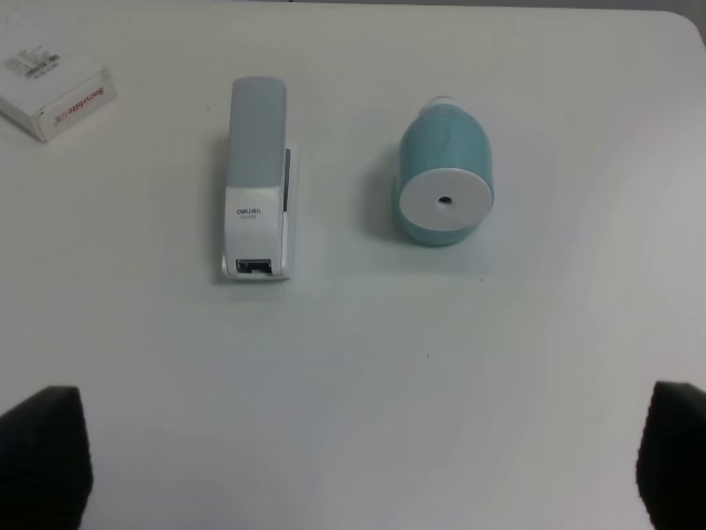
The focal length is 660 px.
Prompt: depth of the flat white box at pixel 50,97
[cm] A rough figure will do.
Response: It's roughly 52 cm from the lens.

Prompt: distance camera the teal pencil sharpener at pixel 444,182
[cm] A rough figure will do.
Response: Estimated at 41 cm.

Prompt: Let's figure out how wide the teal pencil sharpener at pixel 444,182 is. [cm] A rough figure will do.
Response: 6 cm

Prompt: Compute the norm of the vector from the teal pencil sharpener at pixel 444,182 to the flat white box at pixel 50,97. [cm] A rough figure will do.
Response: It's about 32 cm.

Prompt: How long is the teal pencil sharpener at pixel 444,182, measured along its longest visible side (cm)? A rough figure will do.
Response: 10 cm.

